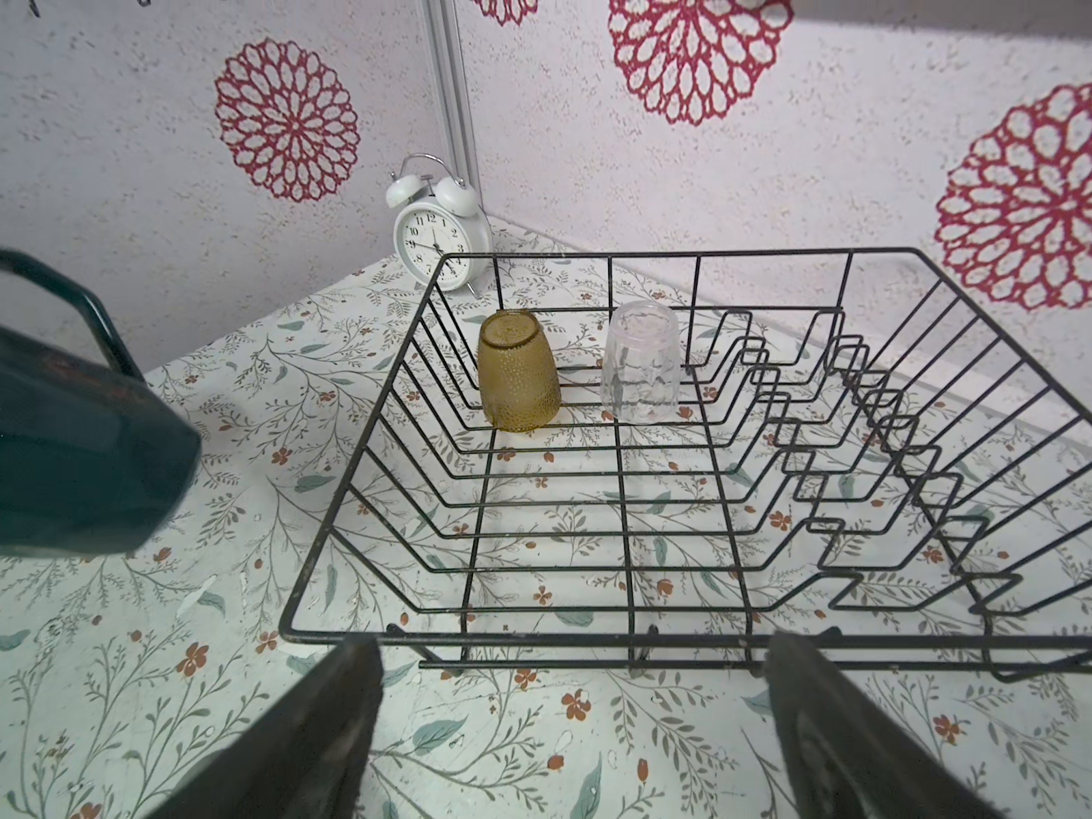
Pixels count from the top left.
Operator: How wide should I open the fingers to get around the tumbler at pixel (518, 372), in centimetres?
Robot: 6.5
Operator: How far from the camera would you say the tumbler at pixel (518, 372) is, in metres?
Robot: 0.374
